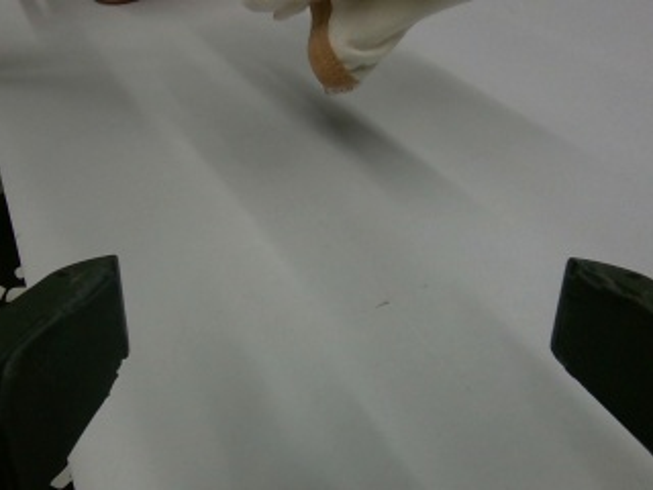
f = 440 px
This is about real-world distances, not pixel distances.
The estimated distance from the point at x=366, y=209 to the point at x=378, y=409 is 4 inches.
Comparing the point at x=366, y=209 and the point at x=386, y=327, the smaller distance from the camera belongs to the point at x=386, y=327.
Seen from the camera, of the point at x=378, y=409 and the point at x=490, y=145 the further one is the point at x=490, y=145.
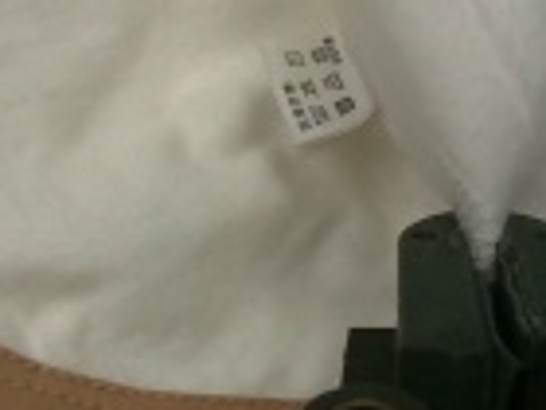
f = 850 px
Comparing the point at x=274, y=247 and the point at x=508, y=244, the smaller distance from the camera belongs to the point at x=508, y=244.
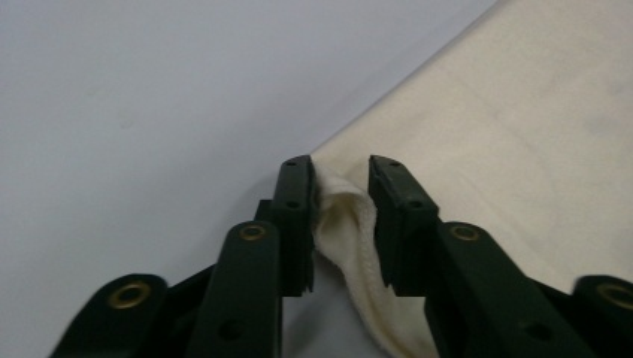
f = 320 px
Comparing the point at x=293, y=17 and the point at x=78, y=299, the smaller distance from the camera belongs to the point at x=78, y=299.
